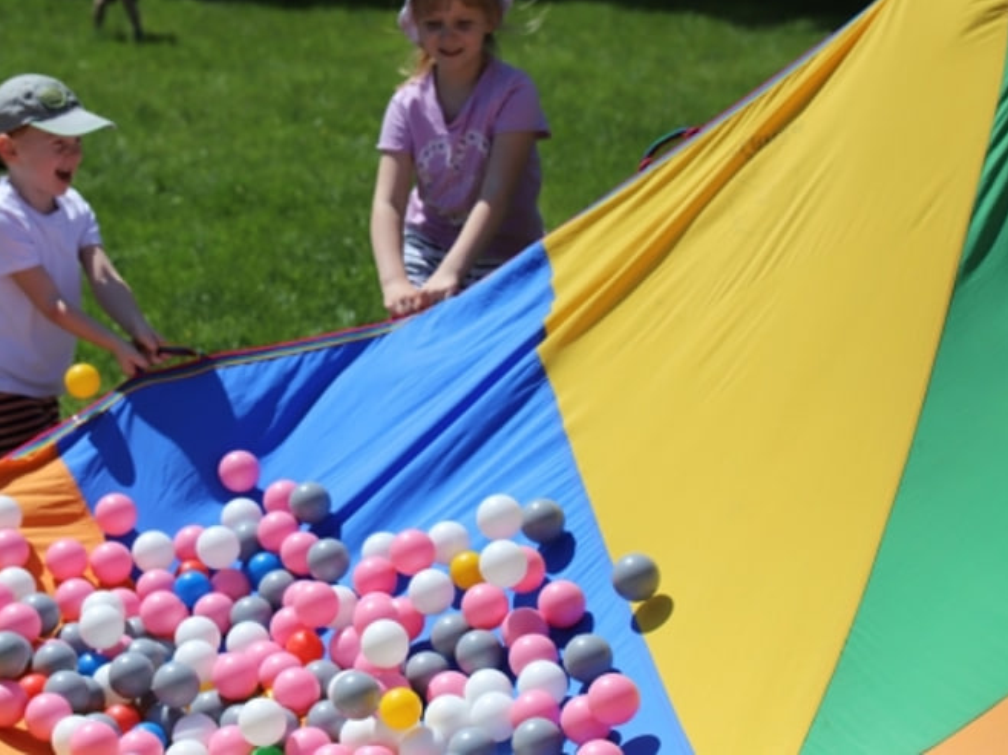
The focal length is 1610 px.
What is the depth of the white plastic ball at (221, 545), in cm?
342.4
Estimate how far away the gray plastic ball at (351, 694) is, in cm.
281.4
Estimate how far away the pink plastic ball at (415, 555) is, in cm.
321.7
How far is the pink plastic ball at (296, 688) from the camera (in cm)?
291.6
